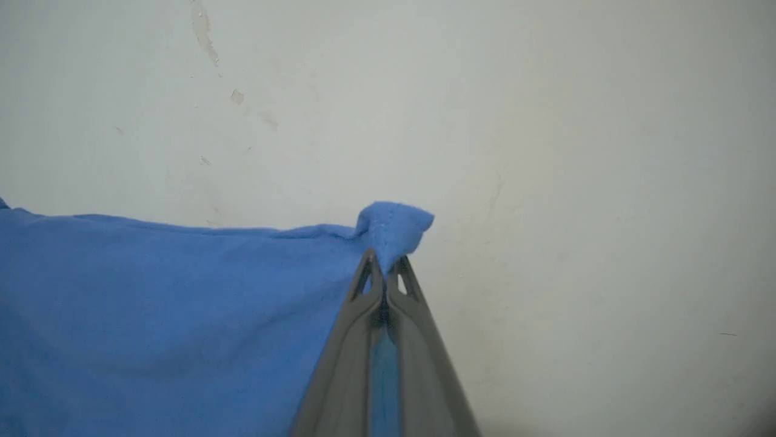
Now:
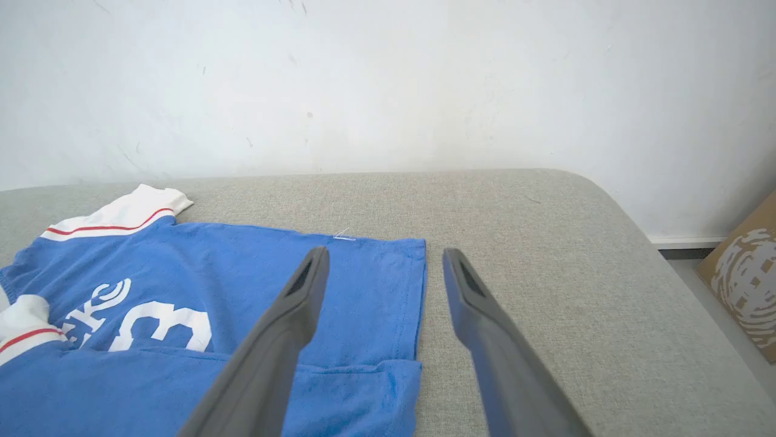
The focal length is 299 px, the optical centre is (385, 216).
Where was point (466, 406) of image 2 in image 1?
out of view
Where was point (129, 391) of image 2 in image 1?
out of view
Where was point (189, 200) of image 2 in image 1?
out of view
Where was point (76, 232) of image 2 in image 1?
out of view
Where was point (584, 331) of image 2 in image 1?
out of view
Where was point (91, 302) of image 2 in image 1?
out of view
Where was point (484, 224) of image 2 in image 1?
out of view
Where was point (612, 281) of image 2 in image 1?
out of view
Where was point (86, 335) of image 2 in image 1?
out of view
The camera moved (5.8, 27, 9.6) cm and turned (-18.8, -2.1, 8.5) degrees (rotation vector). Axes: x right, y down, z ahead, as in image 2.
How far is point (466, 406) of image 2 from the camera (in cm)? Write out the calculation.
Same point in image 1: out of view, so can't triangulate
Estimated depth ≈ 21.1 cm
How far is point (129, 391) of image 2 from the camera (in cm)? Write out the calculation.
Same point in image 1: out of view, so can't triangulate
Estimated depth ≈ 21.8 cm
